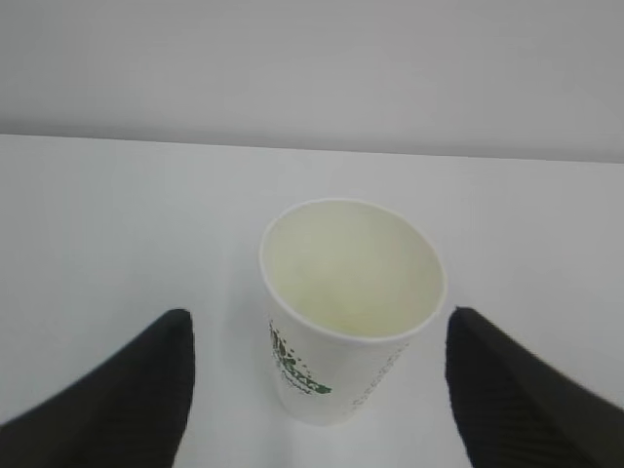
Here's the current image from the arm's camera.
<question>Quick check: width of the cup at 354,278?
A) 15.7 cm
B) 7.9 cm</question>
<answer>B</answer>
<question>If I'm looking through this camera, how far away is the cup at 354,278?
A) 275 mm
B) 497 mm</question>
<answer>A</answer>
